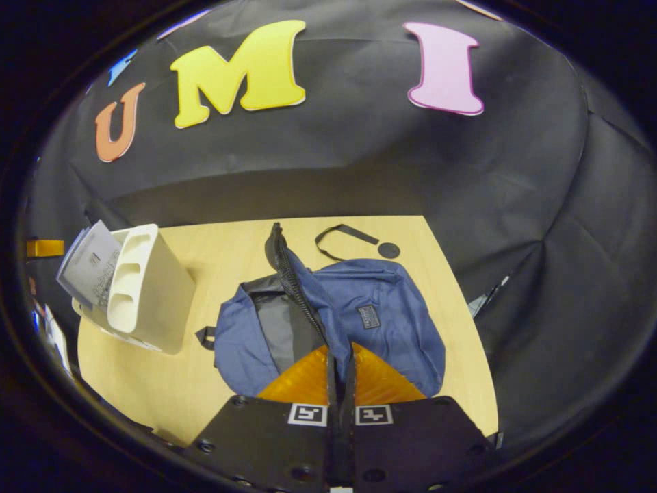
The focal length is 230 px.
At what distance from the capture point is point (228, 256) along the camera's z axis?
0.560 m

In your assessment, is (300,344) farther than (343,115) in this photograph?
No

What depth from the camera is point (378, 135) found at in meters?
0.445

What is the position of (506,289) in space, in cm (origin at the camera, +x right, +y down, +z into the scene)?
(82.2, 19.9, 78.4)

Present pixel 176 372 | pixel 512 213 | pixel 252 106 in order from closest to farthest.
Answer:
1. pixel 176 372
2. pixel 252 106
3. pixel 512 213

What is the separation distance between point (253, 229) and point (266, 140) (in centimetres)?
29.7

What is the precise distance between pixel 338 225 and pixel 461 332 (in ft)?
1.451

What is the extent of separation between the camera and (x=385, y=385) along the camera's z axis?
8.3cm

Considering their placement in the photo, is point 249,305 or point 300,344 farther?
point 249,305

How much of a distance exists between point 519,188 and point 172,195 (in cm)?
103.5

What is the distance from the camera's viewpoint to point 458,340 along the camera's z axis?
35.4cm

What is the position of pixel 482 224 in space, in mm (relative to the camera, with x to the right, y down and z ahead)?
(476, -90, 582)

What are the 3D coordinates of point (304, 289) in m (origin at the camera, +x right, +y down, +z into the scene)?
(-0.015, 0.031, 0.141)

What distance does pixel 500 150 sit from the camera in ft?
1.352

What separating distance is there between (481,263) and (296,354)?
2.342 feet

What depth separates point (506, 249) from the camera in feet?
1.921

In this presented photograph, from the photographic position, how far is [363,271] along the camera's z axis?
17.08 inches

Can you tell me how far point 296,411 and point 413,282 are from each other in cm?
40.7

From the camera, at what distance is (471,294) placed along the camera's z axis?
0.883 metres

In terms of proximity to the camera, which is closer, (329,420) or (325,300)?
(329,420)

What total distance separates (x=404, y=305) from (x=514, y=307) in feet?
2.505

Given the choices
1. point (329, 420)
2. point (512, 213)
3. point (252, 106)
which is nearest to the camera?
point (329, 420)

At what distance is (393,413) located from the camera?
0.057m
